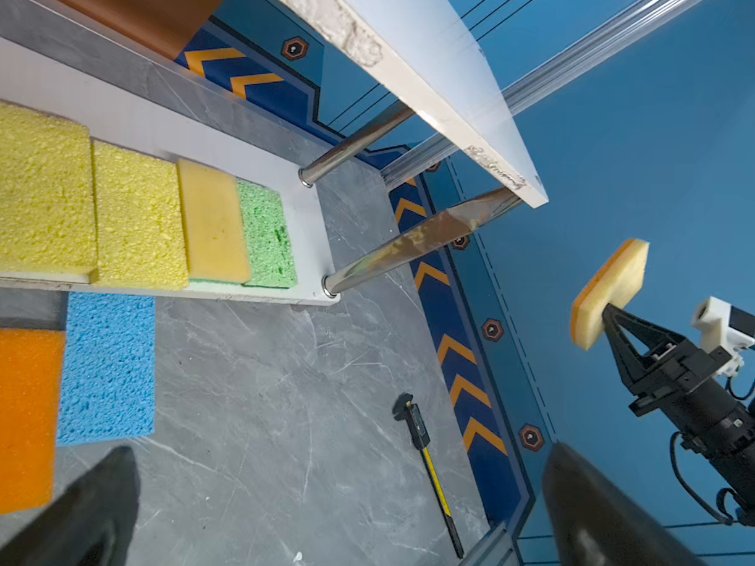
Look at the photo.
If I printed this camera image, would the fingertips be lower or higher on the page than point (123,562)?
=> higher
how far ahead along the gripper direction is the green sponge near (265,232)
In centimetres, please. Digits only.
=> 36.3
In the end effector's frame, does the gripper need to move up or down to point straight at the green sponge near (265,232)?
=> down
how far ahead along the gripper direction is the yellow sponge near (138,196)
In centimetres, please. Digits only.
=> 28.4
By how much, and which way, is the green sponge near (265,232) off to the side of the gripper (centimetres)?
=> left: 8.2
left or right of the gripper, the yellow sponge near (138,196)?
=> left
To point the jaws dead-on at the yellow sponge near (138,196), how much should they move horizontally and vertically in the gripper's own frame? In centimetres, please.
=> left: 17.7, then down: 5.1
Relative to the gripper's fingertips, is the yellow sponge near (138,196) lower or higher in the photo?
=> higher
